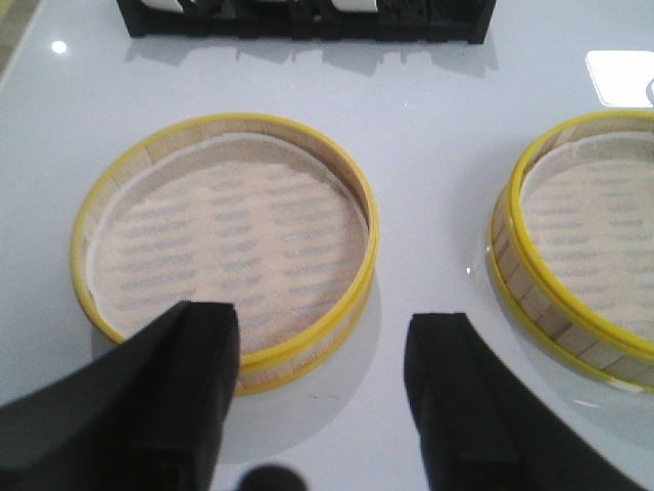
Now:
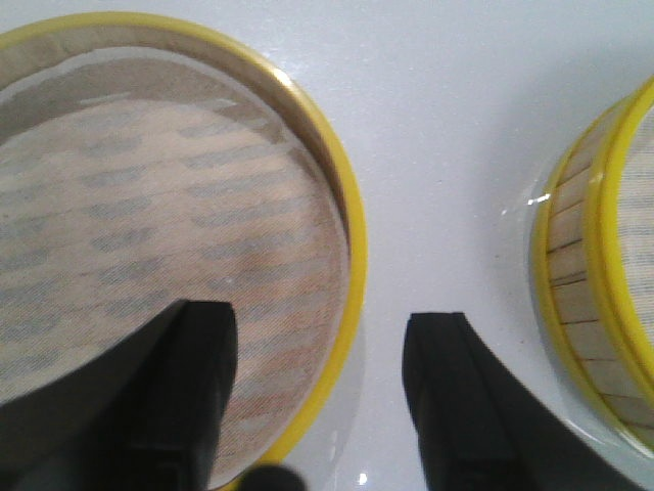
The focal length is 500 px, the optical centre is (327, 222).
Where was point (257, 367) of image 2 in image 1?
[315, 299]
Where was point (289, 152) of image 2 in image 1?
[331, 186]
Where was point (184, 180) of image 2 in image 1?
[269, 201]
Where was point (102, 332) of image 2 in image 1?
[222, 281]
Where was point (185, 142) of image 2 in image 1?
[270, 182]
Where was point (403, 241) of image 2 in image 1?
[400, 241]
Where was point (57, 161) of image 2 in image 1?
[197, 192]
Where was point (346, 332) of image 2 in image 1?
[369, 261]
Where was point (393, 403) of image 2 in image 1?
[400, 332]
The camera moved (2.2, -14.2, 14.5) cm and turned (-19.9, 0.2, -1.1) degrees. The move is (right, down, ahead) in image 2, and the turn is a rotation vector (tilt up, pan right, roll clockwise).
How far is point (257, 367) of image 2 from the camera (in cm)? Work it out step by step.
Same point in image 1: (315, 299)
Lens distortion: small
Without the rotation = (315, 299) rotated by (19.9, -0.2, 1.1) degrees = (313, 123)
Parallax in y = 123 - 367 = -244 px
Pixels from centre = 123 - 222 = -99 px
Depth = (focal length * move down - pixels from centre * move ahead) / parallax = (500 * (-14.2) - (-99) * 14.5) / (-244) = (-7100 - (-1435.5)) / (-244) = -5664.5 / (-244) = 23.2 cm
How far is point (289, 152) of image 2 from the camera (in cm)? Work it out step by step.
Same point in image 1: (331, 186)
Lens distortion: small
Without the rotation = (331, 186) rotated by (19.9, -0.2, 1.1) degrees = (332, -1)
Parallax in y = -1 - 152 = -153 px
Pixels from centre = -1 - 222 = -223 px
Depth = (focal length * move down - pixels from centre * move ahead) / parallax = (500 * (-14.2) - (-223) * 14.5) / (-153) = (-7100 - (-3233.5)) / (-153) = -3866.5 / (-153) = 25.3 cm
